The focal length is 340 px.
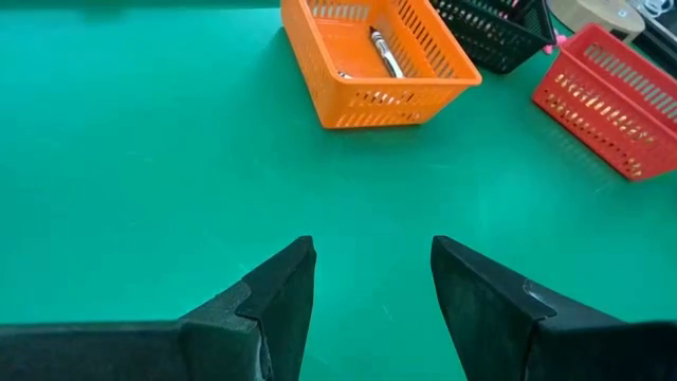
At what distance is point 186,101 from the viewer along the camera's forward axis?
0.731ft

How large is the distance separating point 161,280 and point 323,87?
0.474 feet

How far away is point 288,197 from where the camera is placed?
0.687 ft

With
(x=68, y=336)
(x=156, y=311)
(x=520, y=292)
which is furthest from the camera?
(x=156, y=311)

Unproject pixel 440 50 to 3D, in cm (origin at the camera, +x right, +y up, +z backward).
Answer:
(7.4, 10.7, -25.6)

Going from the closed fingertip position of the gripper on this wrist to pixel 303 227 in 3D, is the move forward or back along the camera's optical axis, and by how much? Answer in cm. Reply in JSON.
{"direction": "forward", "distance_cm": 9.3}

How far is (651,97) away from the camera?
13.78 inches

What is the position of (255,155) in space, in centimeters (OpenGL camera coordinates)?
(-5.4, 2.4, -21.8)

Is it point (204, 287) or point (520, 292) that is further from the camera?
point (204, 287)

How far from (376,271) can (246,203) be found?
85 millimetres

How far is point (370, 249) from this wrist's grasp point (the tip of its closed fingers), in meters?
0.100

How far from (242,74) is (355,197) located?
0.124 meters

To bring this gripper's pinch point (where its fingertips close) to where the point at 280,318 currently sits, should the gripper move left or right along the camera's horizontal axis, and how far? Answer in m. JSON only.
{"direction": "left", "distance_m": 0.022}

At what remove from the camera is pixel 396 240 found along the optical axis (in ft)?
0.712

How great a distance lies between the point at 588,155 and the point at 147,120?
38.0 centimetres

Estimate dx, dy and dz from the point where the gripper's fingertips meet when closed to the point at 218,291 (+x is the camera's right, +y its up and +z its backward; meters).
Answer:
(-0.071, -0.030, -0.059)

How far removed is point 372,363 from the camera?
0.174 meters

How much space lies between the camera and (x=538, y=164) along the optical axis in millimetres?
302

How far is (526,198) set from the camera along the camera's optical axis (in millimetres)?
275

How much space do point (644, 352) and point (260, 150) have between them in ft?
0.678

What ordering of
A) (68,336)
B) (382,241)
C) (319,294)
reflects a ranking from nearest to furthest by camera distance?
(68,336) → (319,294) → (382,241)

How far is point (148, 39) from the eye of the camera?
239 mm

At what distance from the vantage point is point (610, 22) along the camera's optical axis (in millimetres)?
449

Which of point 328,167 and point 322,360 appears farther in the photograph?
point 328,167

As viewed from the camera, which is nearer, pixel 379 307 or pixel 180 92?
pixel 379 307

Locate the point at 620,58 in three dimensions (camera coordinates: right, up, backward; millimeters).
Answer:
(290, 139, -352)

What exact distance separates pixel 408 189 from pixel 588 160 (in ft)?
0.689
